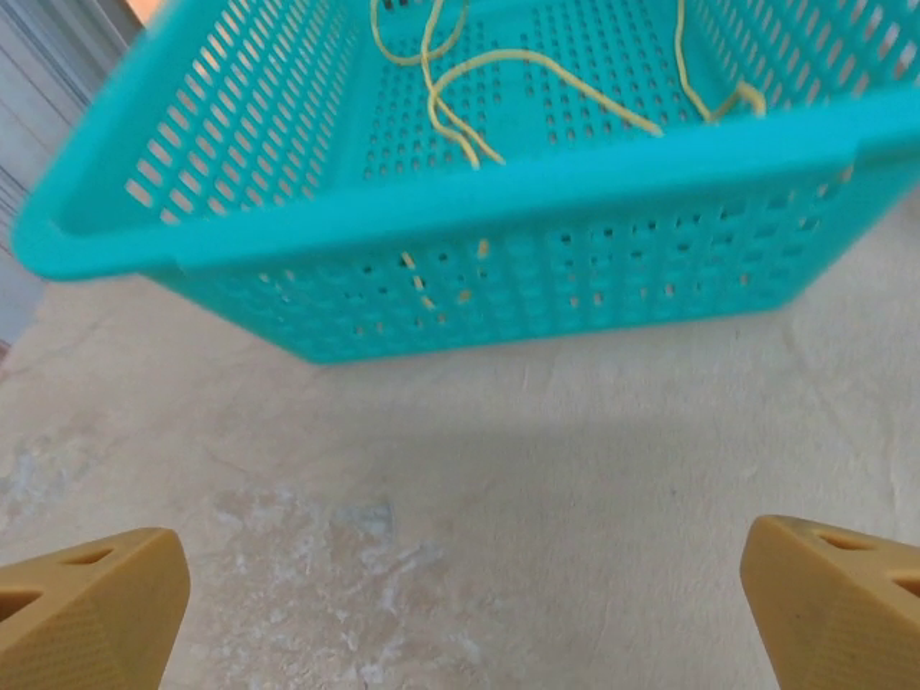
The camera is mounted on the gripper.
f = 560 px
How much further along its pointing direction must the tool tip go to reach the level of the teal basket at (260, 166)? About 186mm.
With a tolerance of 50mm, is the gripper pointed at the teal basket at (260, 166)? No.
